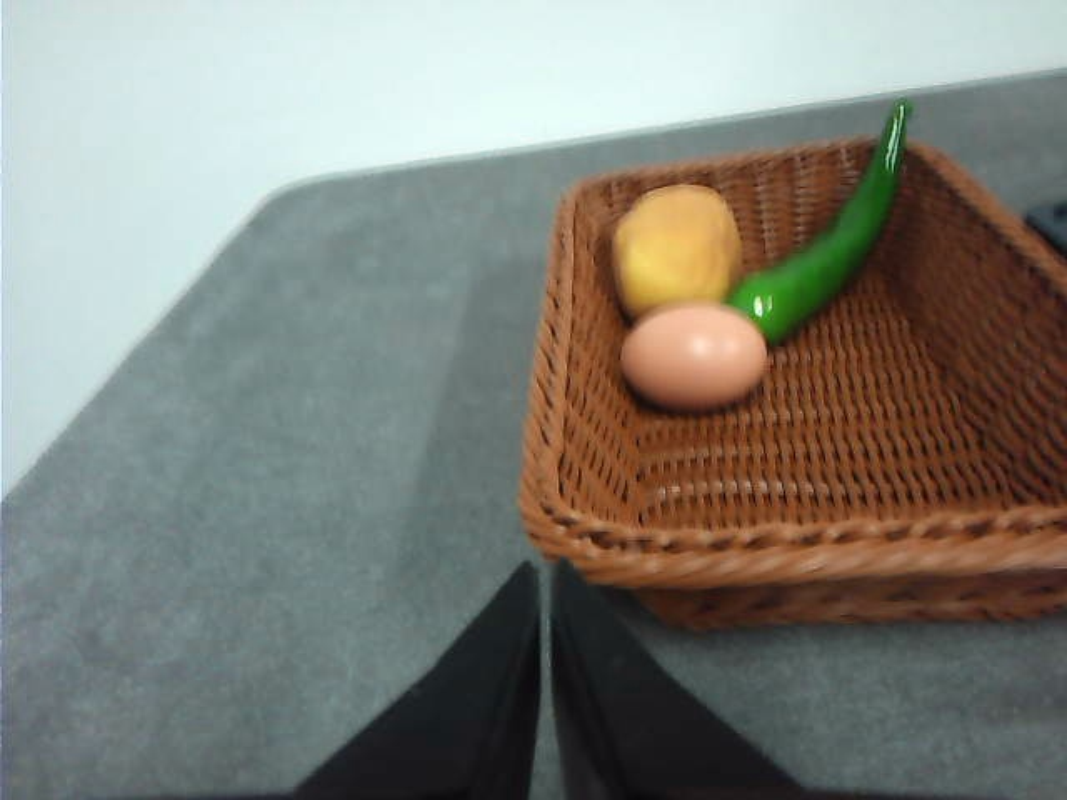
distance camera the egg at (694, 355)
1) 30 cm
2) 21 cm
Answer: 1
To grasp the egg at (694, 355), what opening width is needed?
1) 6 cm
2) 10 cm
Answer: 1
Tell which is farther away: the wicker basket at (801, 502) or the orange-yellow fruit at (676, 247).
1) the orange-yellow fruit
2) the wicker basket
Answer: 1
